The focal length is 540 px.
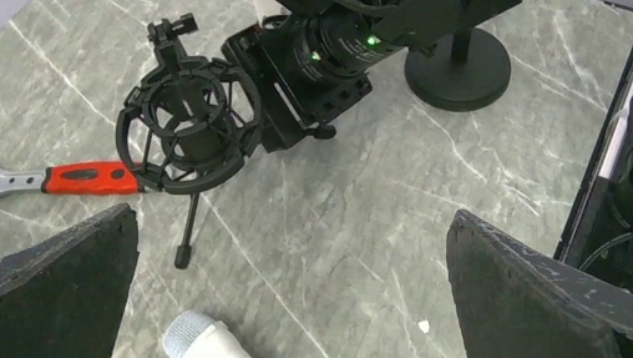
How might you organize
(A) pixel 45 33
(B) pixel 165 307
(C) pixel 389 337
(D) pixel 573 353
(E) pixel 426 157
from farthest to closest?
(A) pixel 45 33
(E) pixel 426 157
(B) pixel 165 307
(C) pixel 389 337
(D) pixel 573 353

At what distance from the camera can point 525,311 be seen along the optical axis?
97 mm

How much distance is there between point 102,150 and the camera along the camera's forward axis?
1.873 feet

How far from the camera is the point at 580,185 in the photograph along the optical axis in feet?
1.629

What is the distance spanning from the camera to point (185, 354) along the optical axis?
0.415 metres

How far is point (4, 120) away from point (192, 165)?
1.275 feet

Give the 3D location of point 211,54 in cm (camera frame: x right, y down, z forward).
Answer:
(-12.3, -14.6, 62.1)

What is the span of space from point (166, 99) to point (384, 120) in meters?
0.259

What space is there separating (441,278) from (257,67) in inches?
9.31

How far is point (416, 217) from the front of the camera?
0.497 metres

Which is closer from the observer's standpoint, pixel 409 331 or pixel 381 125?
pixel 409 331

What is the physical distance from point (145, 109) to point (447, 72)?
33.0 centimetres

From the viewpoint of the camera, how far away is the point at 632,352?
0.066 meters

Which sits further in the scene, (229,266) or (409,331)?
(229,266)

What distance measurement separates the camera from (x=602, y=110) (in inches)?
21.00

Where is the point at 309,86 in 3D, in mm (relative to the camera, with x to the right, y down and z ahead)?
(-5, -74, 426)

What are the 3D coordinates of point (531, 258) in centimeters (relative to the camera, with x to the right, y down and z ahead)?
(4.2, 1.6, 10.7)

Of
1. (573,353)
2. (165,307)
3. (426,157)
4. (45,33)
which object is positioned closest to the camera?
(573,353)

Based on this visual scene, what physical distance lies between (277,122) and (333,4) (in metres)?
0.123

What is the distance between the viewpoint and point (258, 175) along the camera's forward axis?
1.762ft

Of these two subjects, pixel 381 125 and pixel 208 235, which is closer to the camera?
pixel 208 235

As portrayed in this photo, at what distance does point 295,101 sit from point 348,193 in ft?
0.418

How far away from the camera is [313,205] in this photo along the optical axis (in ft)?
1.687
